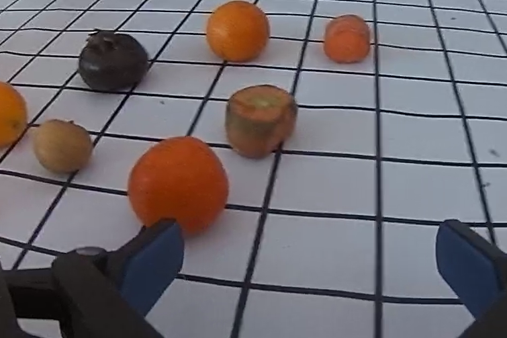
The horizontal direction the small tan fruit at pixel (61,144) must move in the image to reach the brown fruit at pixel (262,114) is right.
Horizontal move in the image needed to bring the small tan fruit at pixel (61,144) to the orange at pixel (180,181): right.
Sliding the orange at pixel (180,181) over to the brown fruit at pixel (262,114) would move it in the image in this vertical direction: up.
